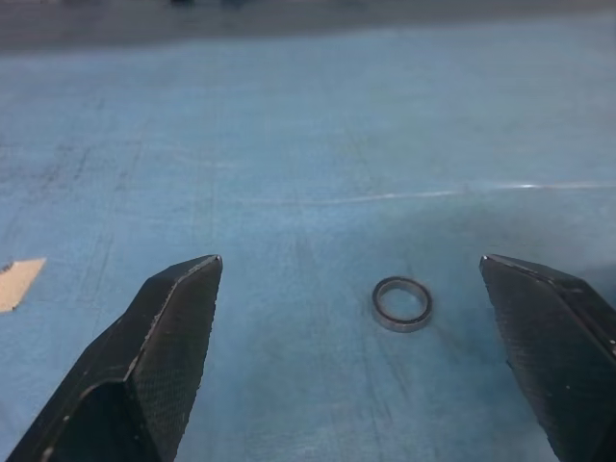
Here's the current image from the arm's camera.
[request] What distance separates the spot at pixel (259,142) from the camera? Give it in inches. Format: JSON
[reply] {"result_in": 8.6}
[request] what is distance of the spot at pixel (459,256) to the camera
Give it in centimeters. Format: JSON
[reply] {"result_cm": 14.7}
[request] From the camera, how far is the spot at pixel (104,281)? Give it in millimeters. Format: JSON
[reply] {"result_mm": 146}
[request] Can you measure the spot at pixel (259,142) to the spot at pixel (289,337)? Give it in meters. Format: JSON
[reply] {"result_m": 0.129}
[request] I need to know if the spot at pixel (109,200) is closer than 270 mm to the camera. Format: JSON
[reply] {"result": true}
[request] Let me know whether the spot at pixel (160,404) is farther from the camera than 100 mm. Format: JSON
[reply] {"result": false}
